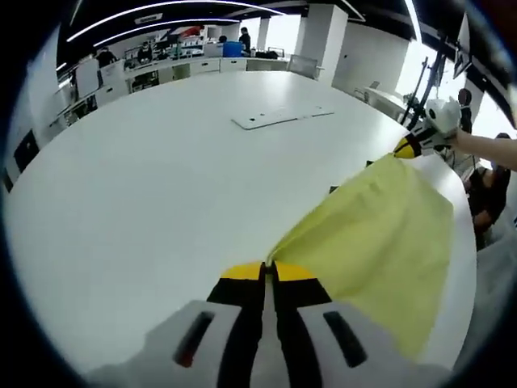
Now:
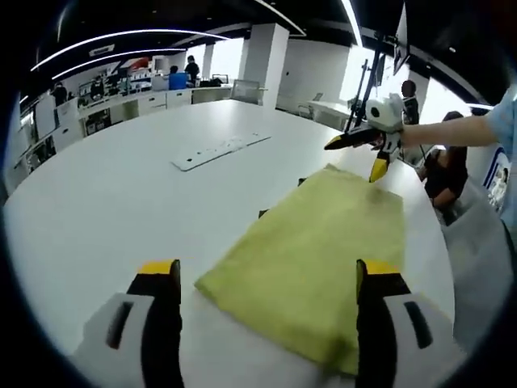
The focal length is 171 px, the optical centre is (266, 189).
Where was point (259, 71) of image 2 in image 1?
[316, 50]
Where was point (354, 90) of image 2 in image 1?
[411, 85]
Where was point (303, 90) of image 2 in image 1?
[360, 76]
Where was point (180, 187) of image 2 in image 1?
[241, 145]
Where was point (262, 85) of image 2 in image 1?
[319, 64]
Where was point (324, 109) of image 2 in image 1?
[380, 98]
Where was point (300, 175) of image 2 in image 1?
[367, 157]
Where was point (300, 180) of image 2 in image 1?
[368, 162]
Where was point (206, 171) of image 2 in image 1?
[270, 133]
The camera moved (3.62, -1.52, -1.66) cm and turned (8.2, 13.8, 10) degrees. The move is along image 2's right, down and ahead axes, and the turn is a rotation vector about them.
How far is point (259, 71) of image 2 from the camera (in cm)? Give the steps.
In image 1: (316, 50)
Lens distortion: too large to triangulate
Depth ≈ 340.2 cm
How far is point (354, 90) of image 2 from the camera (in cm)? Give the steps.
In image 1: (411, 85)
Lens distortion: too large to triangulate
Depth ≈ 349.7 cm
